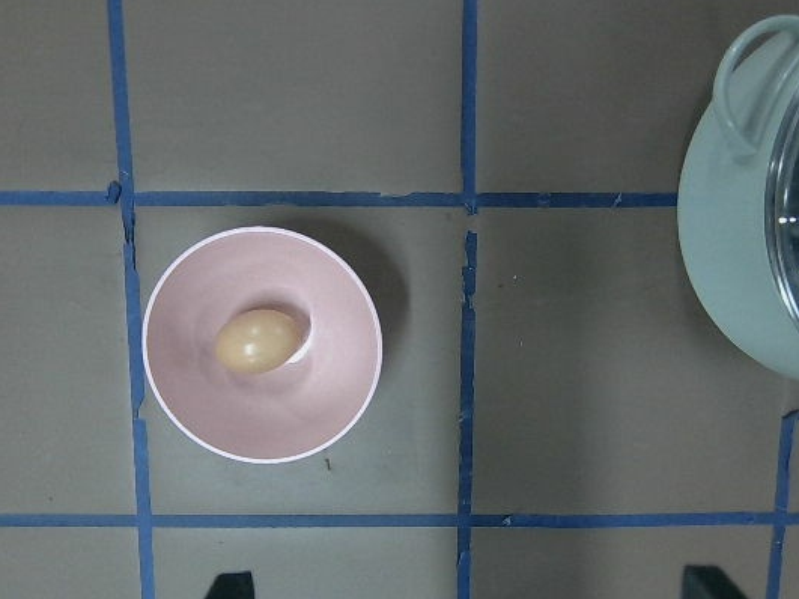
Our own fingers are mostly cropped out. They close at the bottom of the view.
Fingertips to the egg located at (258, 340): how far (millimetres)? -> 329
